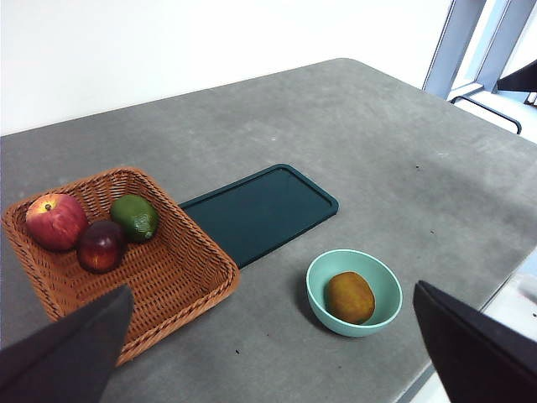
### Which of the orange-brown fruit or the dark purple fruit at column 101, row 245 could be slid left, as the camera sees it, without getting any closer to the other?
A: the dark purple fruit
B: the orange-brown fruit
A: the dark purple fruit

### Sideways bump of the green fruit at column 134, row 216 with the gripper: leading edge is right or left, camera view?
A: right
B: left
B: left

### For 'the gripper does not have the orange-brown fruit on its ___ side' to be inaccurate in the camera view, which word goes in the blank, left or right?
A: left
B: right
B: right

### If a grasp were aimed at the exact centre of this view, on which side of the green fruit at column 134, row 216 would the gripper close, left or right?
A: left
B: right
B: right

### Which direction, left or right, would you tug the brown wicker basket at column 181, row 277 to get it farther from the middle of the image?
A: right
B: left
B: left

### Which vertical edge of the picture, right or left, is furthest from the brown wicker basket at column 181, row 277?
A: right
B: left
A: right

